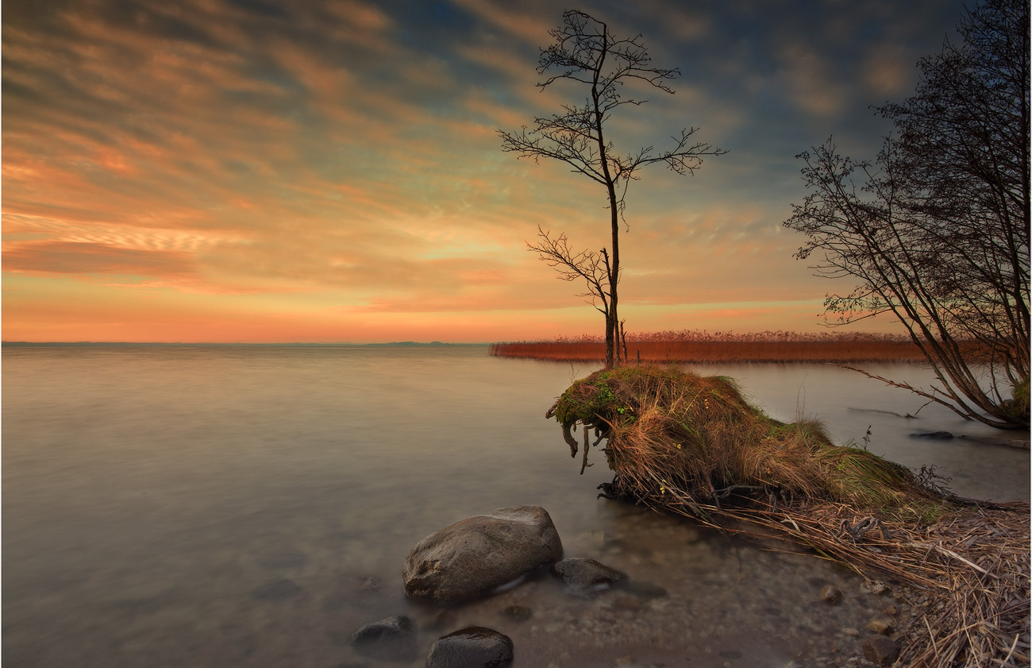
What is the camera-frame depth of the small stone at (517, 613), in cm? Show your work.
Edge pixels: (502, 611), (531, 616)
Actual size across the view ≈ 22.4 cm
Size in pixels = √((531 − 502)² + (616 − 611)²) = 29 px
Focal length ≈ 480 px
Depth = focal length × actual size / size in pixels = 480 × 22.4 / 29 = 370.8 cm
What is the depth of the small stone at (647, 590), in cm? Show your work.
Edge pixels: (623, 586), (667, 594)
Actual size across the view ≈ 36.6 cm
Size in pixels = √((667 − 623)² + (594 − 586)²) = 45 px
Depth = focal length × actual size / size in pixels = 480 × 36.6 / 45 = 390.4 cm
